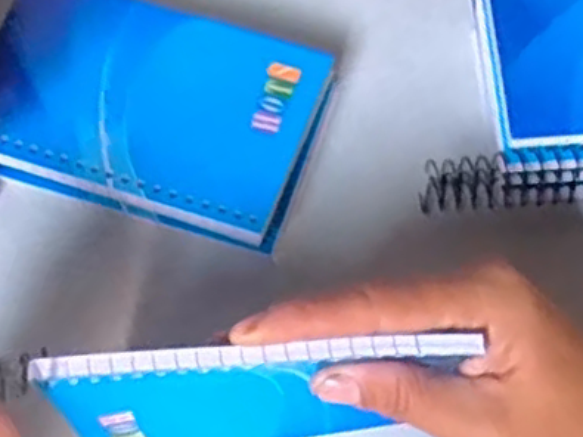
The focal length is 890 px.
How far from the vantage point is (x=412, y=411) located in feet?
0.88

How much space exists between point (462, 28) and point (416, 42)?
2.1cm

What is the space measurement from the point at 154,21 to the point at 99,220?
3.23 inches

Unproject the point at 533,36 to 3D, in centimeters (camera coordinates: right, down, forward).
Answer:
(9.2, -6.9, 34.4)

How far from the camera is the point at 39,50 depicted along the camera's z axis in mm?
364

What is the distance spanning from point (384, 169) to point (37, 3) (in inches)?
6.13

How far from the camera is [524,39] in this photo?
343mm

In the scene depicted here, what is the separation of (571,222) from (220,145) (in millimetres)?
140

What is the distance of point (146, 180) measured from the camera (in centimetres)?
33.9

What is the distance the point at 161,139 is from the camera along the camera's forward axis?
34.6cm

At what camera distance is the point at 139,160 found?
1.124ft

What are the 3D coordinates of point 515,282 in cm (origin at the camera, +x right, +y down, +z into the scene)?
(6.5, 1.9, 25.7)

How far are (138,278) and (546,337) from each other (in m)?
0.16

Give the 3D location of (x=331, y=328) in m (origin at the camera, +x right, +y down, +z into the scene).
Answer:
(0.011, 0.031, 0.248)

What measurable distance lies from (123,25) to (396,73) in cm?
11.3

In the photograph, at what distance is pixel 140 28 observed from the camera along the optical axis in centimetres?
36.4

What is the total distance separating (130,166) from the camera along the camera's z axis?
1.122ft

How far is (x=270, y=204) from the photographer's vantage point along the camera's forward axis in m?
0.33
